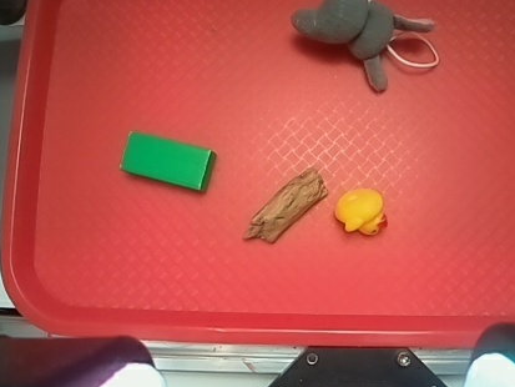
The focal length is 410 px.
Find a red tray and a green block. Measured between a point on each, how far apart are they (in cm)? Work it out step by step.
Red tray: pixel (293, 316), depth ~ 29.0 cm
Green block: pixel (170, 161), depth ~ 29.1 cm
Offset across the image ~ 14.0 cm
Depth offset = 29.1 - 29.0 = 0.1 cm
Straight-line distance = sqrt(offset across the image**2 + depth offset**2) = sqrt(14.0**2 + 0.1**2) = 14.0 cm
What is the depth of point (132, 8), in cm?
31.5
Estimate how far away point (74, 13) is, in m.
0.316
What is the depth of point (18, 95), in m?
0.302
